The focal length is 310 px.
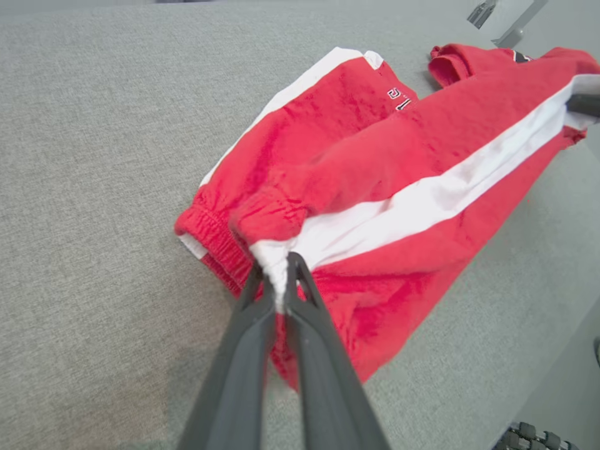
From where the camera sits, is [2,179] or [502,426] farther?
[502,426]

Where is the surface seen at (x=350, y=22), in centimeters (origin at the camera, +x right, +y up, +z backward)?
(6.1, 24.8, -38.2)

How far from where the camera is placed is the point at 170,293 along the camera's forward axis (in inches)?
6.61

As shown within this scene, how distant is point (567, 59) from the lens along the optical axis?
20.0 centimetres

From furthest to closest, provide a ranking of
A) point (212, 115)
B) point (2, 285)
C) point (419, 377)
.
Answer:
point (212, 115)
point (419, 377)
point (2, 285)

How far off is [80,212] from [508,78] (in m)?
0.274

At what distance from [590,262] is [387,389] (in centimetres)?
31.6

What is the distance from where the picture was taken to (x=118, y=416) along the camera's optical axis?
0.137 metres

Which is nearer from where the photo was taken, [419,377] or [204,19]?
[419,377]

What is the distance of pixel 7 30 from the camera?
22.0 cm

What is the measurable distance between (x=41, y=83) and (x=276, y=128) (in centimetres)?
16.7

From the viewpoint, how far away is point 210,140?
0.730 feet

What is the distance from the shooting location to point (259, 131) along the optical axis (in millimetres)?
221

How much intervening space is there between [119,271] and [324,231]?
0.118m

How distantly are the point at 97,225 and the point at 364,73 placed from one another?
235 mm

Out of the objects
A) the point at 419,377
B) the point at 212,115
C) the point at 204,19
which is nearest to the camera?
the point at 419,377

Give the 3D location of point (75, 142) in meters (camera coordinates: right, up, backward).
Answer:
(-0.144, 0.053, -0.189)

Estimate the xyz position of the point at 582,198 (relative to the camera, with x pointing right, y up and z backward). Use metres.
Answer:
(0.355, 0.033, -0.387)

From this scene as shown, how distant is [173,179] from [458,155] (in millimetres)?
174

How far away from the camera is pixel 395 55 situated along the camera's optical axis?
36.9 cm

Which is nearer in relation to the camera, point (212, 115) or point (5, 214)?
point (5, 214)

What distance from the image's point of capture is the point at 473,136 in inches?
7.15

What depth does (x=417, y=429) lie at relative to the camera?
195 millimetres
